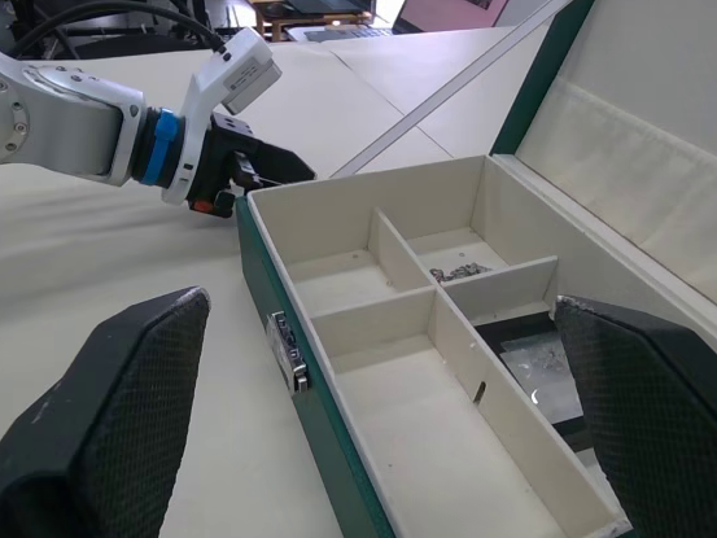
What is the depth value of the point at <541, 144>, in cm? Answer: approx. 32.7 cm
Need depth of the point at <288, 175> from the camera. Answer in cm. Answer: approx. 35.0 cm
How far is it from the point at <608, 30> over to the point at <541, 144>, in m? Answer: approx. 0.072 m
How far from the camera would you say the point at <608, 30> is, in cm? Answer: approx. 28.6 cm
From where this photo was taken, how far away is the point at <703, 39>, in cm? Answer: approx. 24.5 cm
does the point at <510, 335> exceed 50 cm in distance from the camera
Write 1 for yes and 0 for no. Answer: 0
